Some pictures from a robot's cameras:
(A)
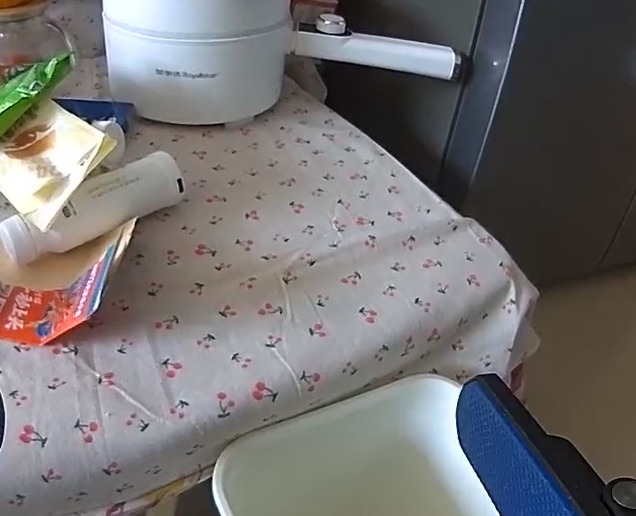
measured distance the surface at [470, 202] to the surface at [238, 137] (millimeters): 316
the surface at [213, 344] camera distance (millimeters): 378
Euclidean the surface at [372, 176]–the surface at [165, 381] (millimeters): 325
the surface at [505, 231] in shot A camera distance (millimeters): 770
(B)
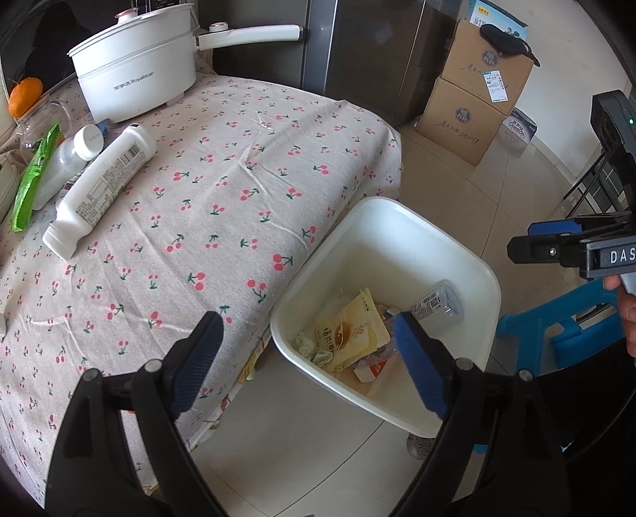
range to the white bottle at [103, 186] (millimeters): 170
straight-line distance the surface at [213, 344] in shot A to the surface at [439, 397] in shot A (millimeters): 201
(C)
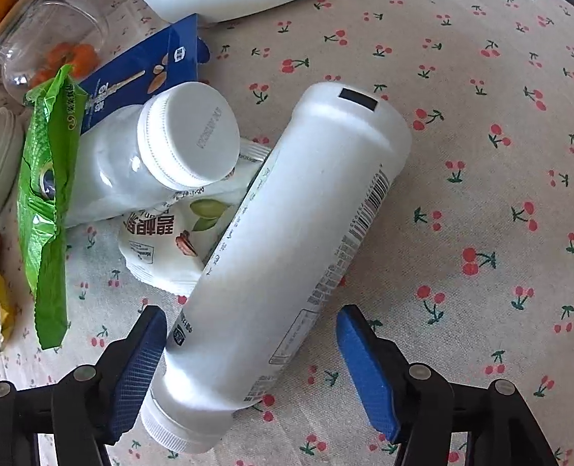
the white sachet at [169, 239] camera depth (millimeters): 143
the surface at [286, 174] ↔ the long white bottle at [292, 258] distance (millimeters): 29
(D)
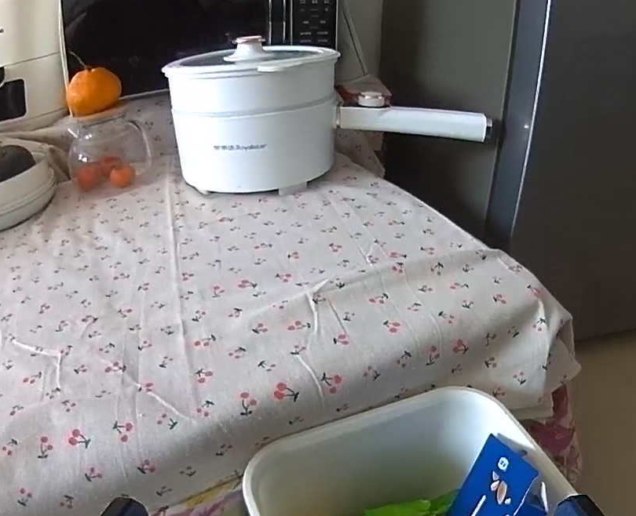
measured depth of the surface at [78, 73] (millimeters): 623
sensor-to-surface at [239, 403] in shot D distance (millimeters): 319
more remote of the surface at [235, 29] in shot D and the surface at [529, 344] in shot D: surface at [235, 29] in shot D
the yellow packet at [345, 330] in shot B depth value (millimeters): 388
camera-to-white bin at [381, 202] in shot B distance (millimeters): 293
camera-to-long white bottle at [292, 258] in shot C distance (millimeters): 103
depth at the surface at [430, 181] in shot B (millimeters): 747
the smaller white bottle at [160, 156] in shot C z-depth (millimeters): 95
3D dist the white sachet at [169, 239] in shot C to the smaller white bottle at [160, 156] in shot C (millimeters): 58
